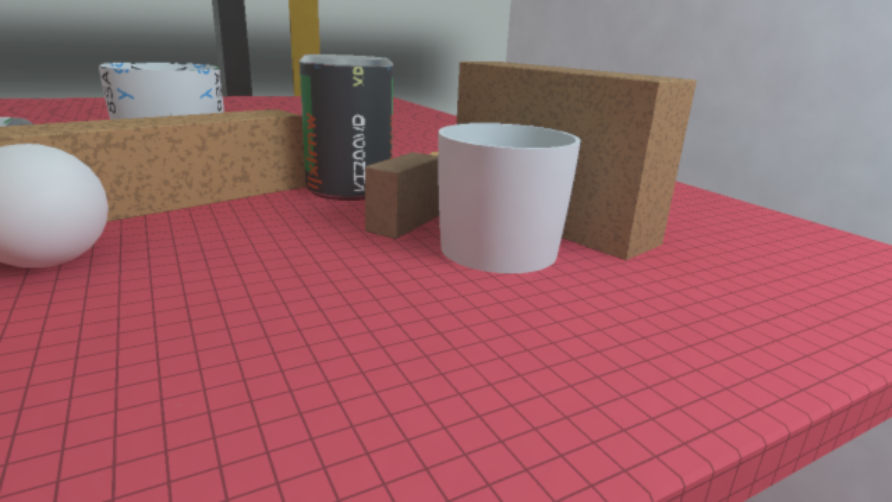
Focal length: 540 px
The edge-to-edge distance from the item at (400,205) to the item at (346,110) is 3.9 centimeters.
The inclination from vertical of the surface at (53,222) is 0 deg.
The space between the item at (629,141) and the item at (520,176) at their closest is 0.6 centimeters.
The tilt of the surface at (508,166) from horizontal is 88 deg.
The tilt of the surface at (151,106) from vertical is 2 deg.
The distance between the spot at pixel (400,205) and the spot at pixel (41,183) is 19.5 centimeters.
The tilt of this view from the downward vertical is 68 deg.
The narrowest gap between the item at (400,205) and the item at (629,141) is 4.0 centimeters.
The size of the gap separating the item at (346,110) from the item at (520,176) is 7.6 centimeters.
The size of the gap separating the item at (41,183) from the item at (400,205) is 15.0 centimeters.
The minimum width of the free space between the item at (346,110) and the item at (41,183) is 15.6 centimeters.
